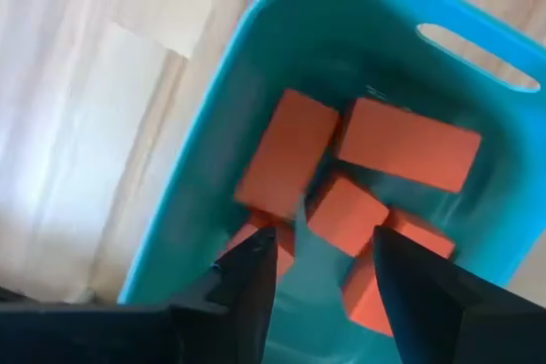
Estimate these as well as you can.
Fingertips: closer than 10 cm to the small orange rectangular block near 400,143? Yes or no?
yes
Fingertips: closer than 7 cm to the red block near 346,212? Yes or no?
yes
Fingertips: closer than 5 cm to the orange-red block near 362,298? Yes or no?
no
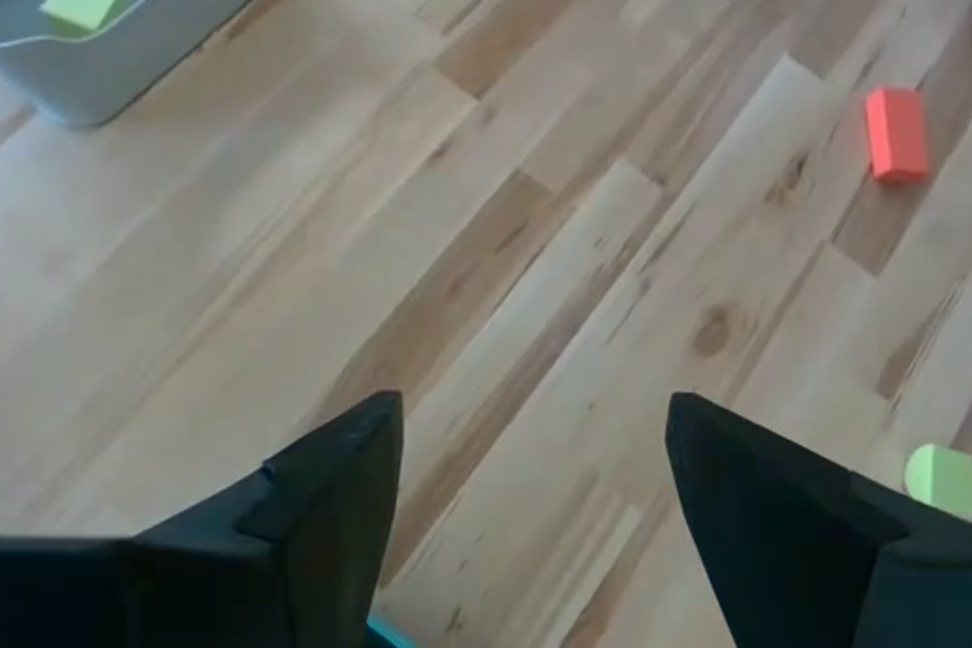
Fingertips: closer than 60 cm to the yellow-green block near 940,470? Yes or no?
yes
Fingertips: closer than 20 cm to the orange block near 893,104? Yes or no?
no
